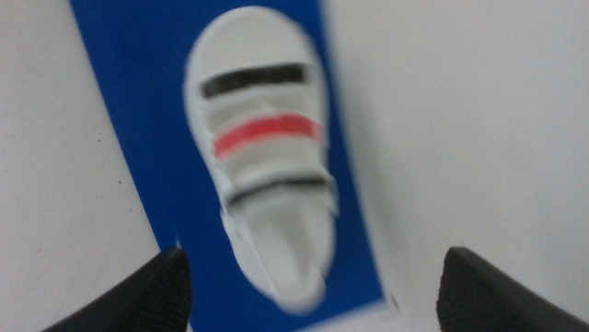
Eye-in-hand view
- I'm trying to aim at the shoe at (262, 175) — tell me the sideways and up/down shift.
- 0.020 m to the left and 0.008 m up
- Say the depth of the shoe at (262, 175).
- 0.168 m
